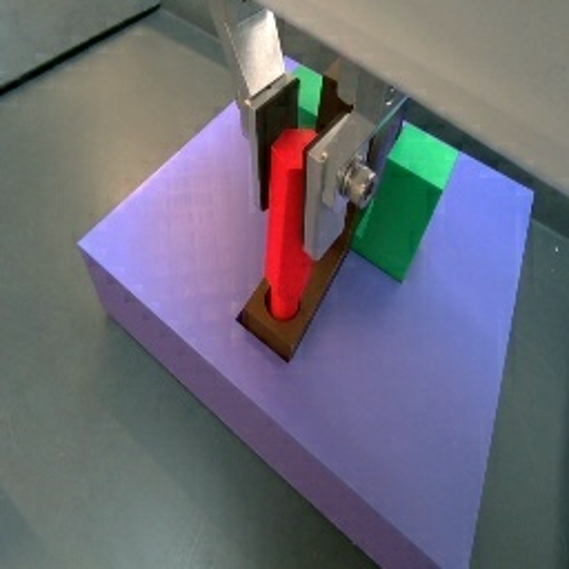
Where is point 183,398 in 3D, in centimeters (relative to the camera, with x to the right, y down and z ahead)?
(-6.0, 5.5, 21.9)

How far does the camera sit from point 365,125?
0.107m

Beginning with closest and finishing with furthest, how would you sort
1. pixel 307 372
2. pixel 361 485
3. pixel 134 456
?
1. pixel 361 485
2. pixel 307 372
3. pixel 134 456

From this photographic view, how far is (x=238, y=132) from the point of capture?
0.265m

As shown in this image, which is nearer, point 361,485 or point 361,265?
point 361,485

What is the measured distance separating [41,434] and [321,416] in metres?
0.164

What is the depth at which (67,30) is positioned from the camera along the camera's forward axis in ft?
1.258

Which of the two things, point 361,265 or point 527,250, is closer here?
point 361,265

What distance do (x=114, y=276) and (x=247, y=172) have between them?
0.103 meters

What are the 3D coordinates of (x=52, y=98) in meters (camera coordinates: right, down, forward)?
(-0.230, -0.141, 0.349)

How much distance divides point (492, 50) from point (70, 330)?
0.839 ft

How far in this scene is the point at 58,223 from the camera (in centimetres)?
27.5

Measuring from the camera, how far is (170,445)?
20.5 centimetres

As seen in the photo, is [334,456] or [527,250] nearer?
[334,456]

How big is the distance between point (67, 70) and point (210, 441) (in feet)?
1.158

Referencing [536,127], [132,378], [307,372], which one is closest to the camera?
[536,127]

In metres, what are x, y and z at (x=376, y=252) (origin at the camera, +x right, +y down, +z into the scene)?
(0.059, -0.014, 0.208)

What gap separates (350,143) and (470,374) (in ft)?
0.433

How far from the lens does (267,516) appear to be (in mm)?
192

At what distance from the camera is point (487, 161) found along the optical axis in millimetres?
339

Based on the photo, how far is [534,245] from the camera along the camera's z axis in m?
0.318

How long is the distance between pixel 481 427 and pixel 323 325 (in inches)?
3.42

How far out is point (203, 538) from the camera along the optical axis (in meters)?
0.184
